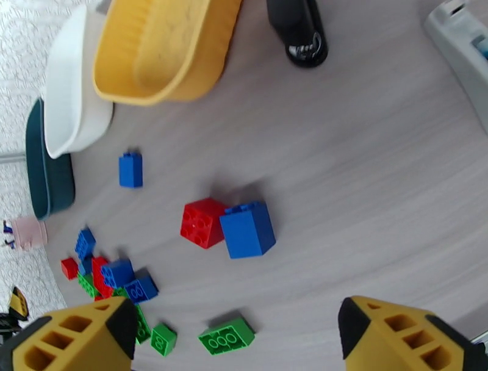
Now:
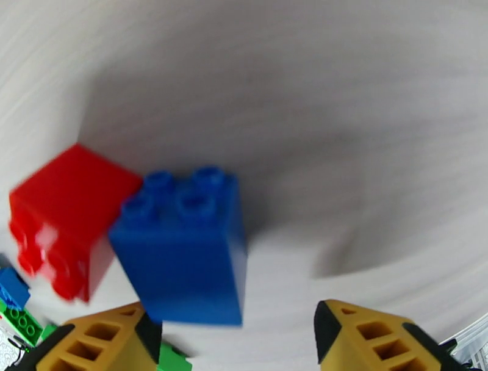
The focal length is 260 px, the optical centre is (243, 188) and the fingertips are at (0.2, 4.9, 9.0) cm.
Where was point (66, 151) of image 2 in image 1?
[205, 198]
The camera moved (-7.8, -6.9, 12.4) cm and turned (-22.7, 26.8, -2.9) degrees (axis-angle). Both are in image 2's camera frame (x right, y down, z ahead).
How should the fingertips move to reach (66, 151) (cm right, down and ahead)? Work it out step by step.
In image 1: (205, 198)
Lens distortion: too large to triangulate
Depth by eye ≈ 7.2 cm
Right of the camera ≈ -6.1 cm
Down from the camera ≈ -1.3 cm
From the fingertips = (right, down, depth) − fingertips = (-6.1, -1.3, 7.2) − (0.2, 4.9, 9.0) = (-6.3, -6.2, -1.8) cm
Between the fingers? no
